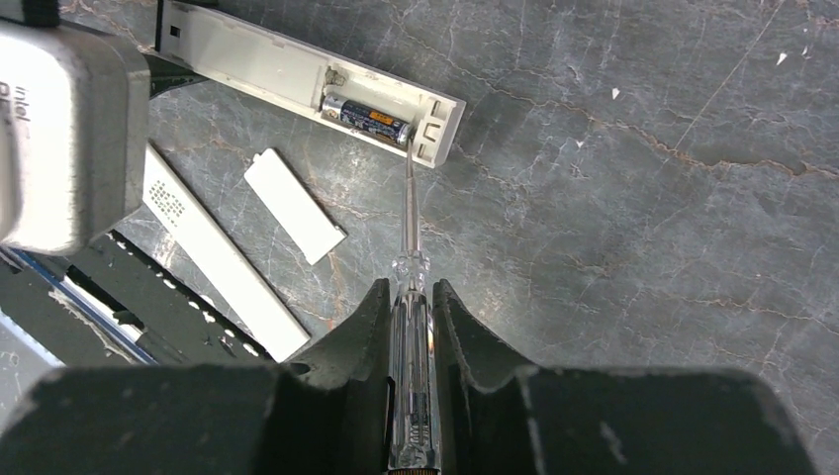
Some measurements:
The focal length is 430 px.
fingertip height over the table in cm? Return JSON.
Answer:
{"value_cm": 6.5}
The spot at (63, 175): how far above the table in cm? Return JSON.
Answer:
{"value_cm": 14.4}
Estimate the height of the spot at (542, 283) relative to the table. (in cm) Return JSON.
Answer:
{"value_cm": 0.0}
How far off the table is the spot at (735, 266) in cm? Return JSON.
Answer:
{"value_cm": 0.0}
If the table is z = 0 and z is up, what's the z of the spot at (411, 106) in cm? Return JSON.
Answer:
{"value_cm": 1.7}
